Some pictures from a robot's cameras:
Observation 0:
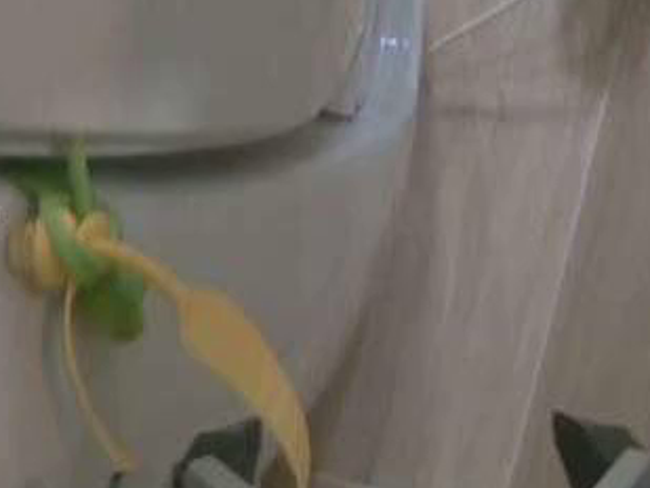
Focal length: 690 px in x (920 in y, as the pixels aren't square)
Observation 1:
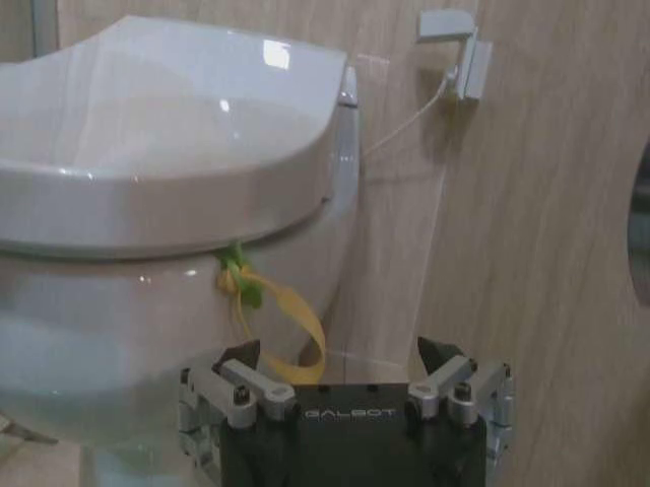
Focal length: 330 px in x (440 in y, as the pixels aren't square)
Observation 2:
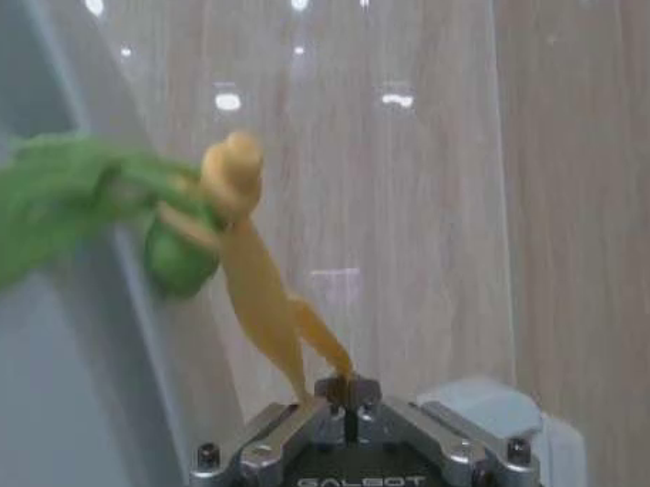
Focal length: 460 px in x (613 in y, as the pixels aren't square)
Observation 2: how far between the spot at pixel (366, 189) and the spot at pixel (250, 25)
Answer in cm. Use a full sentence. The spot at pixel (366, 189) and the spot at pixel (250, 25) sit about 23.6 centimeters from each other.
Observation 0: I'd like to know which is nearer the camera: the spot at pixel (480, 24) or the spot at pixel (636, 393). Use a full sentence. Of the spot at pixel (480, 24) and the spot at pixel (636, 393), the one in front from the camera's view is the spot at pixel (636, 393).
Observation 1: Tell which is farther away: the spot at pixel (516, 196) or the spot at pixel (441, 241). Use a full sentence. Checking the spot at pixel (516, 196) against the spot at pixel (441, 241), the farther from the camera turns out to be the spot at pixel (441, 241).
